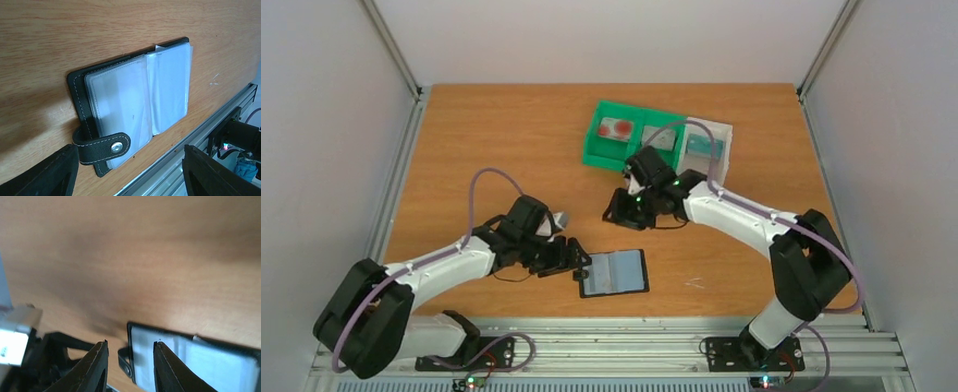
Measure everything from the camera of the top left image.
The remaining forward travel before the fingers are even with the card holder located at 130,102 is 0.058 m.
